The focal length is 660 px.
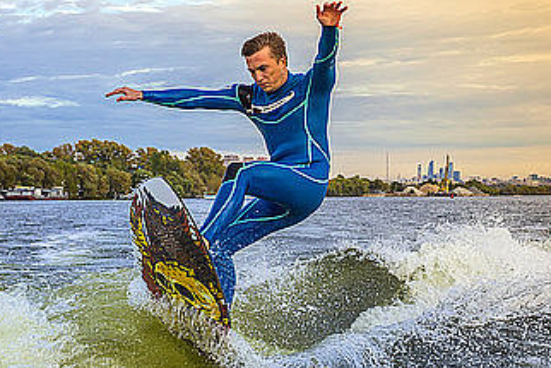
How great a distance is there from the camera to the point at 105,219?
30.4 metres

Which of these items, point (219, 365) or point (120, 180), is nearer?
point (219, 365)

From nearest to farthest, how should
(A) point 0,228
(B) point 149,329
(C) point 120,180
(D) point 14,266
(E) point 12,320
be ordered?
(E) point 12,320 → (B) point 149,329 → (D) point 14,266 → (A) point 0,228 → (C) point 120,180

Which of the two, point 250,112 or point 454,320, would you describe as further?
point 454,320

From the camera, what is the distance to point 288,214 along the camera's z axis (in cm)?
620

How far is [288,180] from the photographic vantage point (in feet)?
19.3

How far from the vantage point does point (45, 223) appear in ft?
91.2

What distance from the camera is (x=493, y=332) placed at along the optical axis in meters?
7.22

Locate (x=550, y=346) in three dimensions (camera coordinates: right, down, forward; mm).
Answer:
(2836, 1681, 6817)

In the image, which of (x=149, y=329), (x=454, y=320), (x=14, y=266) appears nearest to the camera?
(x=149, y=329)

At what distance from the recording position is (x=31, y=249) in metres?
14.7

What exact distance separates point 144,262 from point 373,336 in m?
2.46

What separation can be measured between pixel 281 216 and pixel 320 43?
5.35ft

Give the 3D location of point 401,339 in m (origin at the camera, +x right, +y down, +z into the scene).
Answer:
(1.29, 1.60, 6.77)

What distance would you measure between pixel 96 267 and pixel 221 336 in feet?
16.9

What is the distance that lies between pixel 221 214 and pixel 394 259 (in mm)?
5433

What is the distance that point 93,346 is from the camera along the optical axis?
558cm

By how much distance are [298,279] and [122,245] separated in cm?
641

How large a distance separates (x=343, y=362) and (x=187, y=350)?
1377 millimetres

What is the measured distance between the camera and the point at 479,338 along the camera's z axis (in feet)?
23.0

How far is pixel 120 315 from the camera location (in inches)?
259

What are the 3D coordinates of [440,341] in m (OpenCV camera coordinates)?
(1.70, 1.62, 6.79)

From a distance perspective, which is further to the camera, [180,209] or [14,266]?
[14,266]
